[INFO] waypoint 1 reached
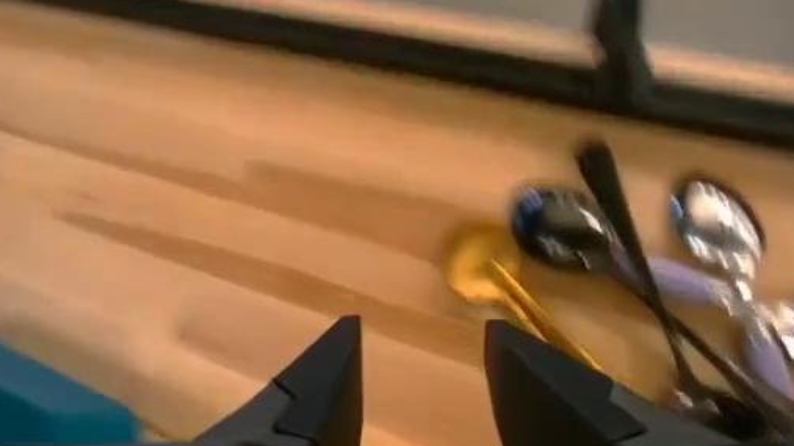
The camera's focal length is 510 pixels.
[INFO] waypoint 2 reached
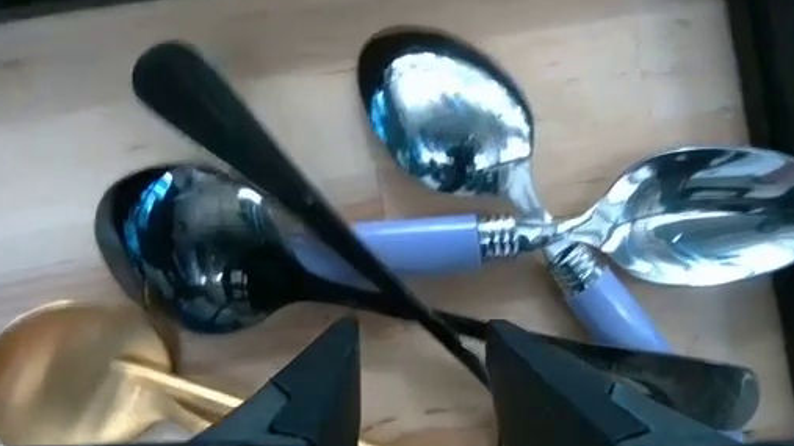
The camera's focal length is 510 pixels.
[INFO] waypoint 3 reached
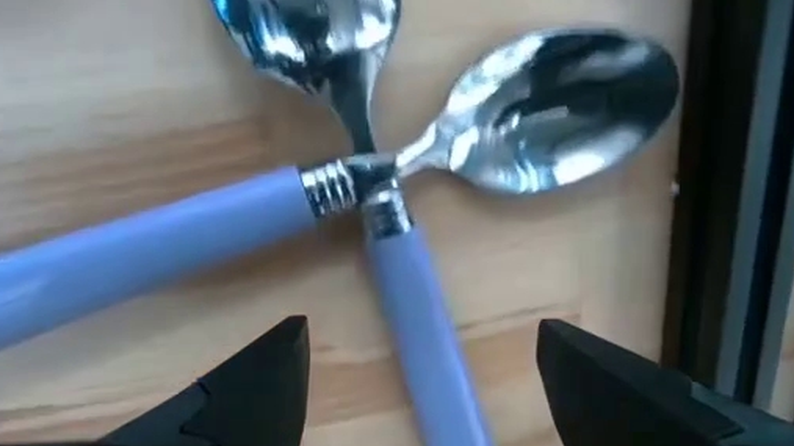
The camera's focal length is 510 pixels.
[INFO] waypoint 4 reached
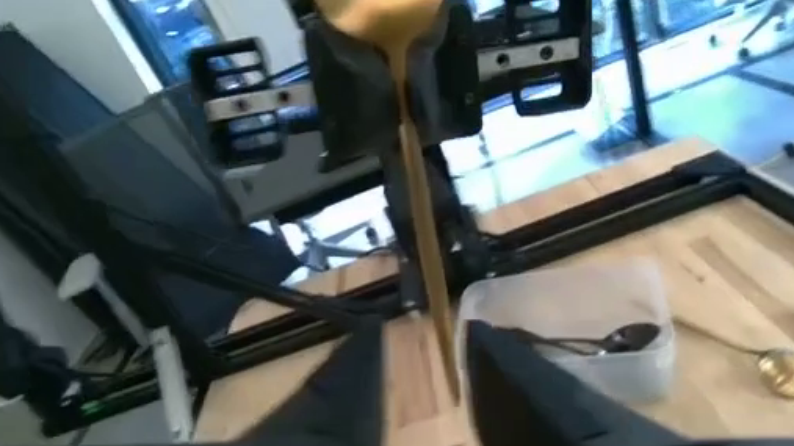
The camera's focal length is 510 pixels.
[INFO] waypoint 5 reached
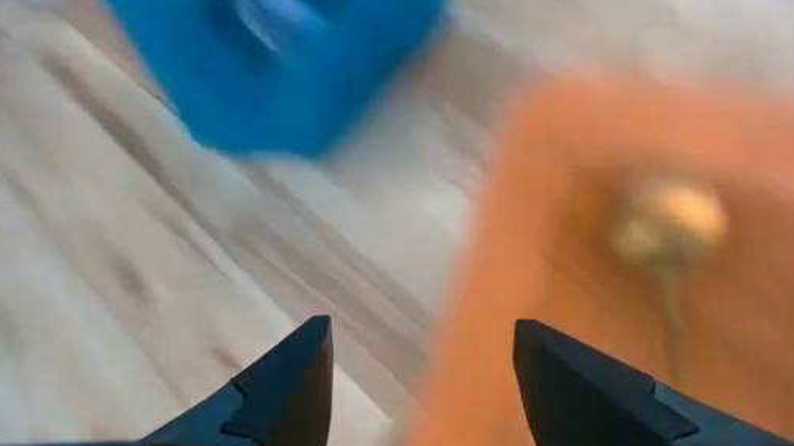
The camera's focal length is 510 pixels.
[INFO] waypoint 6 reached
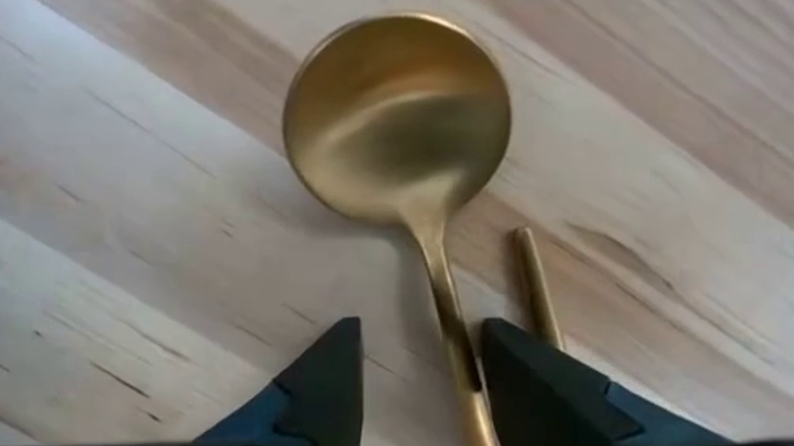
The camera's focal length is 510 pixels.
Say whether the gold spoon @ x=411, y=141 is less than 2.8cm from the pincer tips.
no

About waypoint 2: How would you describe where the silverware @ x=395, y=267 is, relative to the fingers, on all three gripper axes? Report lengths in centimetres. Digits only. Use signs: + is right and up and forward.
[-0.9, 0.9, 1.6]

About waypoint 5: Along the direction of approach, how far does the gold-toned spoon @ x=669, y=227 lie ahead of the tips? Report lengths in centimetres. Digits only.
7.8

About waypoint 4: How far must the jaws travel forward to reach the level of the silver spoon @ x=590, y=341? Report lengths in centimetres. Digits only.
33.7

